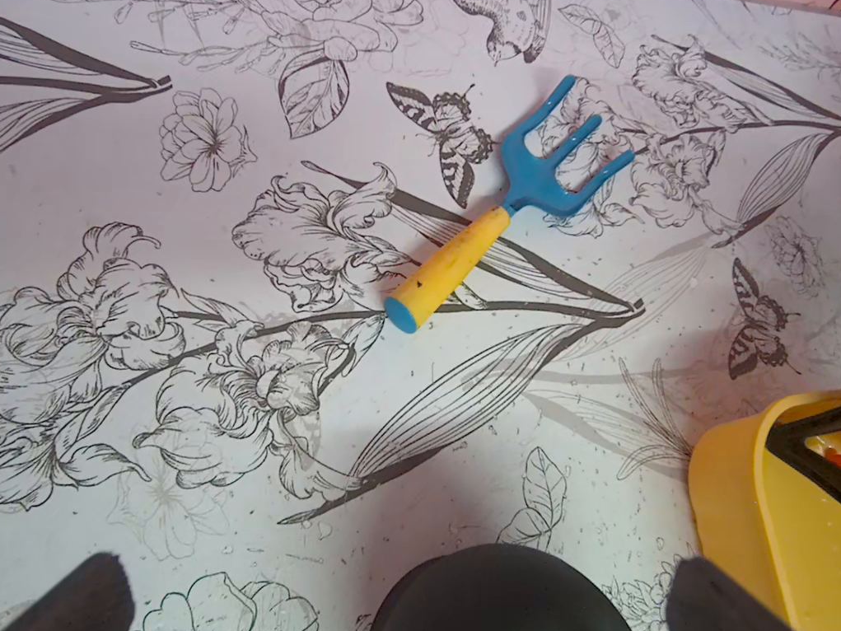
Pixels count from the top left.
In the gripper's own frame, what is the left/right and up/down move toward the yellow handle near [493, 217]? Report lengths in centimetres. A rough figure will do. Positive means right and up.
[6, -4]
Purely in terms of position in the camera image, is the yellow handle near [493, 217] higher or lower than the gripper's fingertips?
higher
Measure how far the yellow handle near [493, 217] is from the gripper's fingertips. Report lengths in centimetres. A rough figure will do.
28
